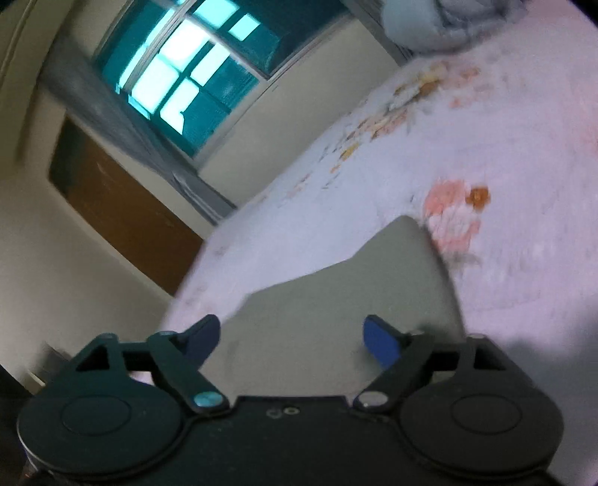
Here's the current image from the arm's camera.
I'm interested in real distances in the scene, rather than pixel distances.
(1) Straight-line distance, the spot at pixel column 311, row 201 to the spot at pixel column 244, row 357?
Solution: A string stretched from the spot at pixel column 311, row 201 to the spot at pixel column 244, row 357 would measure 402 millimeters.
(2) Tell me the distance from the viewpoint to the spot at pixel column 264, row 199.
Solution: Seen from the camera, the spot at pixel column 264, row 199 lies at a depth of 1192 millimeters.
(3) Need the closer of the spot at pixel column 185, row 222 and the spot at pixel column 259, row 300 to the camera.
Solution: In the depth comparison of the spot at pixel column 185, row 222 and the spot at pixel column 259, row 300, the closer one is the spot at pixel column 259, row 300.
(4) Tell me the distance from the viewpoint to the spot at pixel column 120, row 254.
Solution: The distance from the camera to the spot at pixel column 120, row 254 is 2418 millimeters.
(5) Camera distance of the spot at pixel column 244, row 357?
Solution: From the lens, the spot at pixel column 244, row 357 is about 383 millimeters away.
(6) Estimate the distance between the camera and the spot at pixel column 311, row 201.
Solution: The spot at pixel column 311, row 201 appears at a camera distance of 653 millimeters.
(7) How much distance lies between the spot at pixel column 473, row 343 and the spot at pixel column 264, row 199, point to point?
Solution: The estimated distance from the spot at pixel column 264, row 199 to the spot at pixel column 473, row 343 is 1163 millimeters.
